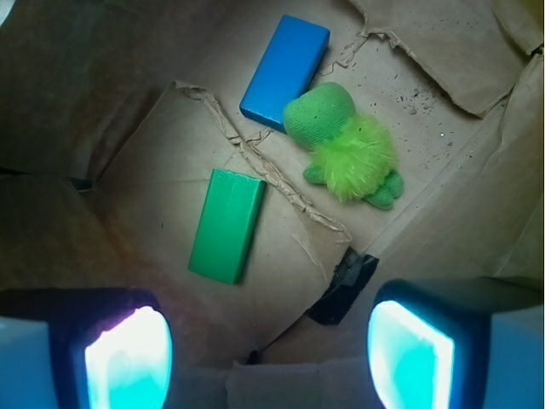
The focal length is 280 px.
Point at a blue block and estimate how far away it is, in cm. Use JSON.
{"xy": [286, 70], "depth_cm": 16.6}
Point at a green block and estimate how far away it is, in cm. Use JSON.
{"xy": [235, 193], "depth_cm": 16.8}
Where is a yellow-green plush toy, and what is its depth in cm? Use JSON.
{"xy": [354, 159], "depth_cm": 14.4}
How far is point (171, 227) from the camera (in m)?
0.186
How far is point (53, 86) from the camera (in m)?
0.132
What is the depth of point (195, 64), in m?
0.185
